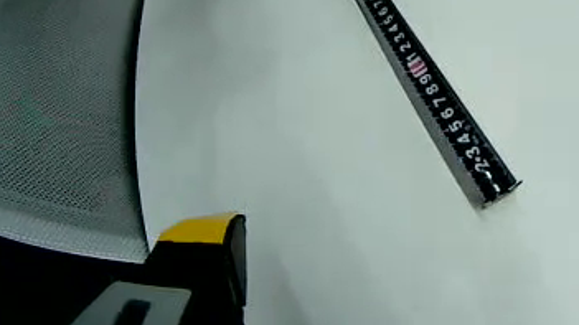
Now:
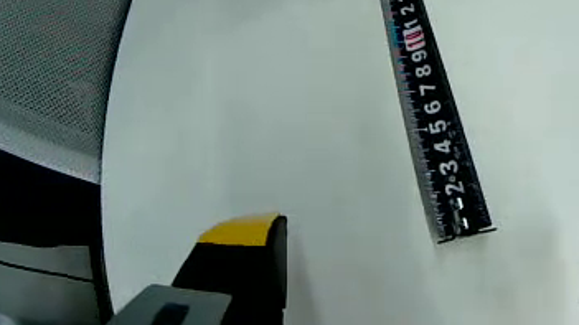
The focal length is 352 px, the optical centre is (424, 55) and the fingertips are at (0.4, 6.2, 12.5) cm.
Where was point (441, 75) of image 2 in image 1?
[447, 88]
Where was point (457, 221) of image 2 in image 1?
[492, 188]
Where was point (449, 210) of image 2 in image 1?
[483, 182]
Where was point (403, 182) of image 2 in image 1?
[439, 176]
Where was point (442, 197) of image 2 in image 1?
[475, 174]
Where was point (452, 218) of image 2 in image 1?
[488, 186]
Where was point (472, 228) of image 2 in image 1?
[503, 189]
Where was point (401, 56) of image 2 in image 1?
[411, 82]
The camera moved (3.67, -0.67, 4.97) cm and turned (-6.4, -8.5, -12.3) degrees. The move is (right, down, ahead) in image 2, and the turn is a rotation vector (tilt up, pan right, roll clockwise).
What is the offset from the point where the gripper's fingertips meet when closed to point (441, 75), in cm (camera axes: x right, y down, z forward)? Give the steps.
Match in image 1: (447, 88)
Lens distortion: small
Without the rotation = (447, 88) rotated by (6.4, 8.5, 12.3) degrees = (496, 59)
Shift in x = 496 − 441 = 55 px
Pixels from centre = 496 − 424 = 72 px
Depth = (focal length × move right − pixels from centre × move ahead) / shift = (352 × 3.67 − 72 × 4.97) / 55 = (1291.84 − 357.84) / 55 = 934 / 55 = 17.0 cm
Right of the camera = (x − centre x) × depth / focal length = (441 − 424) × 17.0 / 352 = 0.8 cm
Down from the camera = (y − centre y) × depth / focal length = (75 − 55) × 17.0 / 352 = 1.0 cm
Offset = (right, down, depth) − fingertips = (0.8, 1.0, 17.0) − (0.4, 6.2, 12.5) = (0.4, -5.2, 4.5) cm
Would closing now pinch that exact spot? no
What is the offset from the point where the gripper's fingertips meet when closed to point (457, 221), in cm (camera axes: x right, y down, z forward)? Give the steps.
Match in image 1: (492, 188)
Lens distortion: significant, but it mostly cancels in the depth
Without the rotation = (492, 188) rotated by (6.4, 8.5, 12.3) degrees = (518, 165)
Shift in x = 518 − 457 = 61 px
Pixels from centre = 518 − 424 = 94 px
Depth = (focal length × move right − pixels from centre × move ahead) / shift = (352 × 3.67 − 94 × 4.97) / 61 = (1291.84 − 467.18) / 61 = 824.66 / 61 = 13.5 cm
Right of the camera ≈ 1.4 cm
Down from the camera ≈ 6.9 cm
Offset = (right, down, depth) − fingertips = (1.4, 6.9, 13.5) − (0.4, 6.2, 12.5) = (1.0, 0.7, 1.0) cm
Would closing now pinch that exact spot? maybe
